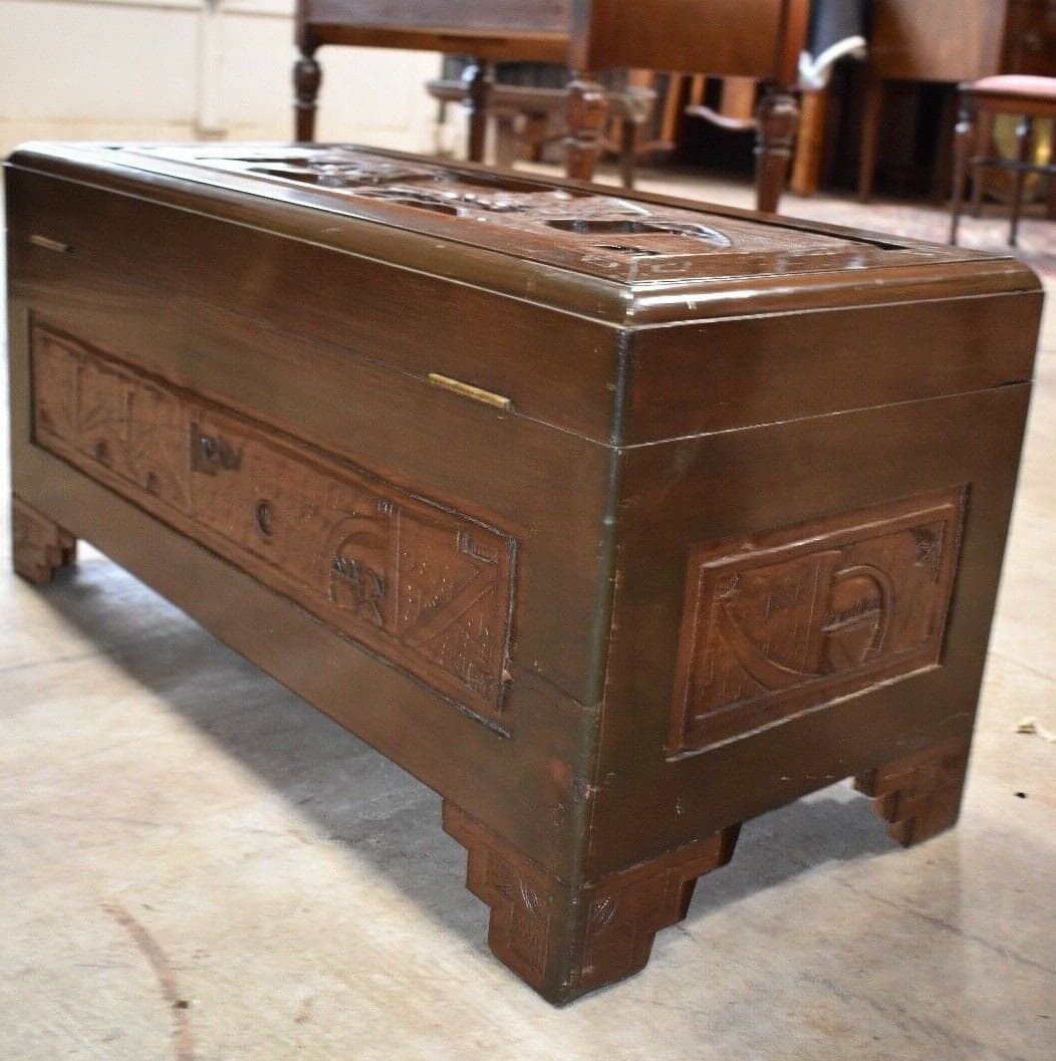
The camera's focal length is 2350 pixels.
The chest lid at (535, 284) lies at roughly 185.4 cm from the camera.
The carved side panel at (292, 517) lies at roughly 220.1 cm from the camera.
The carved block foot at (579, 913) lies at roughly 190.6 cm from the camera.
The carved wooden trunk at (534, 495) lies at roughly 187.7 cm from the camera.
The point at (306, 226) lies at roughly 210.0 cm from the camera.
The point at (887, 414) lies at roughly 197.6 cm from the camera.
